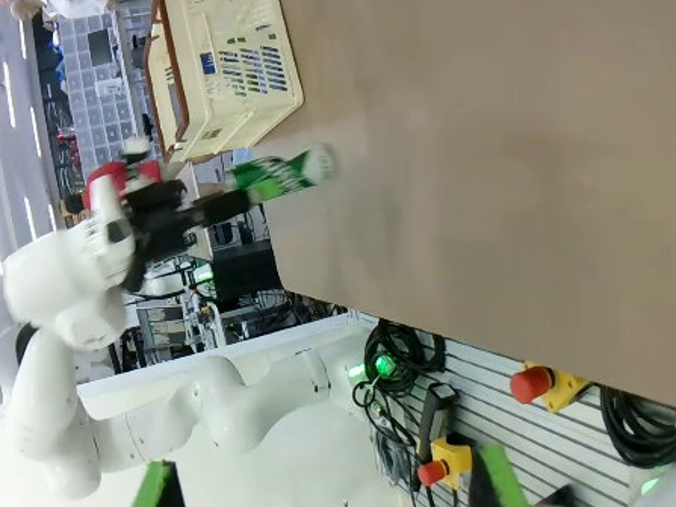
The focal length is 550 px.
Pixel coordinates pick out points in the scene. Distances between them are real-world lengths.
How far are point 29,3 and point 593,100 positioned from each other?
335.8 centimetres

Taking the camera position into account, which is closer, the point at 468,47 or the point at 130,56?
the point at 468,47

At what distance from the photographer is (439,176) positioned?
56.9 centimetres

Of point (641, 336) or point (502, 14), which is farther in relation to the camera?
point (502, 14)

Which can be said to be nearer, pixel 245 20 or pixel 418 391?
pixel 245 20

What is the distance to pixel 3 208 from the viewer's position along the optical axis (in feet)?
14.94

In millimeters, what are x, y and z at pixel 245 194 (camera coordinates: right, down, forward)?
(-103, -67, 609)

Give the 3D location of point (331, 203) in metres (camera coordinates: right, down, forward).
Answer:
(-0.009, -0.080, 0.871)

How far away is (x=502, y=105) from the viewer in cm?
44.9

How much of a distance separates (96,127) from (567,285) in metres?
6.14

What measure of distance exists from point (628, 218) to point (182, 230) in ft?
1.52

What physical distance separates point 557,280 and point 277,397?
0.72 metres

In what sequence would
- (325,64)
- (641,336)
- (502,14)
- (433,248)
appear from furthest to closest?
(325,64) > (433,248) > (502,14) > (641,336)

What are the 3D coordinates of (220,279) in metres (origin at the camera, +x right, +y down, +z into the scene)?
(-0.638, 0.136, 2.920)

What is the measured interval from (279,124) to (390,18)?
48.1 centimetres

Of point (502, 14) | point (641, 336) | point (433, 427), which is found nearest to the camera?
point (641, 336)

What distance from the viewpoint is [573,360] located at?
43.6 cm

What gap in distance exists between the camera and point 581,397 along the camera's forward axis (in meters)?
0.59

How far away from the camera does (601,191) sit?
371mm

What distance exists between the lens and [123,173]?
0.59 metres

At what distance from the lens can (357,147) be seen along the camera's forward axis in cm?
73.6

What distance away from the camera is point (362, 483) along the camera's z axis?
2.23 m

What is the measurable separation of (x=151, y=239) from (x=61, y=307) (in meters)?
0.13
